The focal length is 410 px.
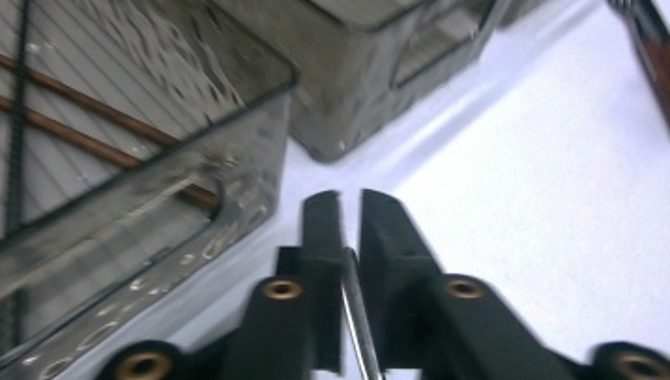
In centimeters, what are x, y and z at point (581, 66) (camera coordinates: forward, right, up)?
(29.0, 16.9, 8.5)

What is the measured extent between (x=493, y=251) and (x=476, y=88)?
4.44 inches

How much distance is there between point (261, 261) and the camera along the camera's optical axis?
0.169 m

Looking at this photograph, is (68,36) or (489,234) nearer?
(489,234)

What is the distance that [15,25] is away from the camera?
0.221 metres

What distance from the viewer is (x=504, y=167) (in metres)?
0.224

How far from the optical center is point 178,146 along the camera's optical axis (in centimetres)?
10.3

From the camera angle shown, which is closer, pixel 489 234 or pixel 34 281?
pixel 34 281

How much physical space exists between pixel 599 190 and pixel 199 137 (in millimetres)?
215

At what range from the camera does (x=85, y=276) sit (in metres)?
0.151

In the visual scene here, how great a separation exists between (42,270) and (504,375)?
99mm

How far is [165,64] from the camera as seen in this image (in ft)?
0.639

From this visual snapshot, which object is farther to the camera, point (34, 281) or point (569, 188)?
point (569, 188)

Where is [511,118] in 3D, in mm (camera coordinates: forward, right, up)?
(247, 104, 42)

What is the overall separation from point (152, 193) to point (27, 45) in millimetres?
181

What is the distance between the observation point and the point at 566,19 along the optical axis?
1.061 feet

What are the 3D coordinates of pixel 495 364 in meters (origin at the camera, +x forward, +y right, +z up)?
(0.054, 0.021, -0.023)

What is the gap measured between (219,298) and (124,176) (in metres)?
0.078

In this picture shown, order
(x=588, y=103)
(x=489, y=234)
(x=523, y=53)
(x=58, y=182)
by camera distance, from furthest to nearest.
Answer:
(x=523, y=53)
(x=588, y=103)
(x=489, y=234)
(x=58, y=182)

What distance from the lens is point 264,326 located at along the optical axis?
0.059m

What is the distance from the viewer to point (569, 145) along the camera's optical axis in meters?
0.243

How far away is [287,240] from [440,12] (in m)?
0.118

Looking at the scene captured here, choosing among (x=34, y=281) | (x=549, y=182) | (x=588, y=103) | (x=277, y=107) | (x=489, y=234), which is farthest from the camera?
(x=588, y=103)
